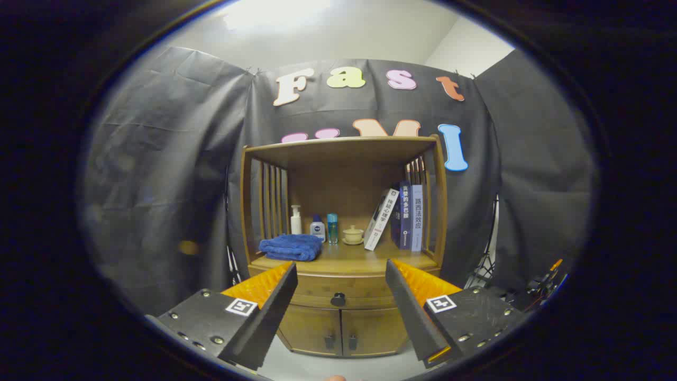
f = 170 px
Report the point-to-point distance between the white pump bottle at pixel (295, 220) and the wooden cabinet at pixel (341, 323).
48.9 centimeters.

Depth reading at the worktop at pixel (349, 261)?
48.1 centimeters.

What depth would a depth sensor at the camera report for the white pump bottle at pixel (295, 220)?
69.9 centimeters.

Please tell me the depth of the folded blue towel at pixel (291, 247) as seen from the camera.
47.6 centimeters.

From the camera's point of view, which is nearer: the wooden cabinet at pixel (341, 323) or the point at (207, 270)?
The wooden cabinet at pixel (341, 323).

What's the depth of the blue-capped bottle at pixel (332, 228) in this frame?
67.1 centimeters.

